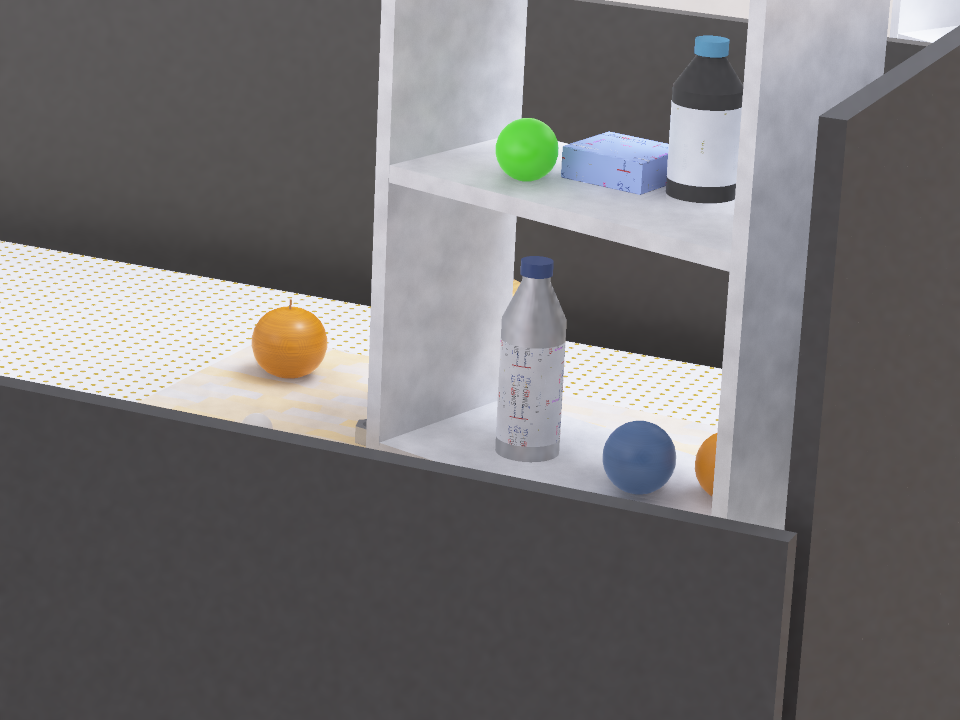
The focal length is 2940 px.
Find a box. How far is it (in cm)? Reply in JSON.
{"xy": [617, 162], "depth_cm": 261.7}
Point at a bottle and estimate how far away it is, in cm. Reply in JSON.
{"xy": [531, 368], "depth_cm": 269.4}
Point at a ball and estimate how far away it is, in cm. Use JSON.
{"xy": [527, 149], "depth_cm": 260.4}
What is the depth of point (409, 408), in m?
2.778
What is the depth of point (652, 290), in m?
3.155
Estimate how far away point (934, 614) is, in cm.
247.6
